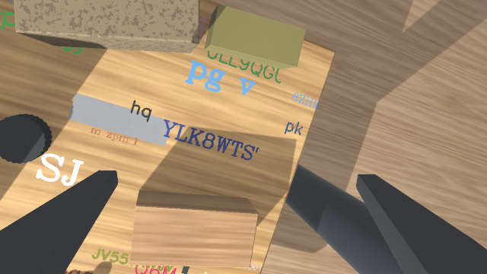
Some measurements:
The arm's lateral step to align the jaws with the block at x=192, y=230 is 0.027 m left.
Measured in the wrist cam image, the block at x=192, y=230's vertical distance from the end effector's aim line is 0.062 m down.
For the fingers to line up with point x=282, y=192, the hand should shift 0.031 m right.
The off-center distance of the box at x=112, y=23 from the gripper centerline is 0.056 m left.
